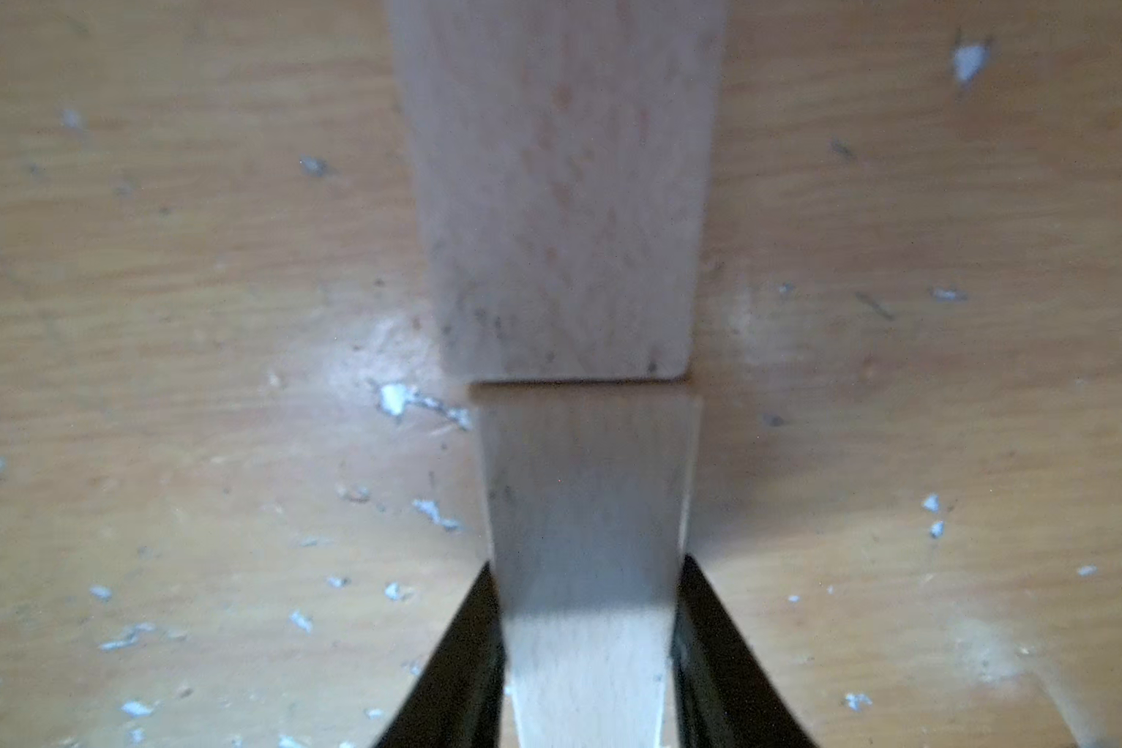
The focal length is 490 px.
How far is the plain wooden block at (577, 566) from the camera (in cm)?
7.8
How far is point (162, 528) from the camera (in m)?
0.090
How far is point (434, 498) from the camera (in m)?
0.088
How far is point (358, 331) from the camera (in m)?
0.072
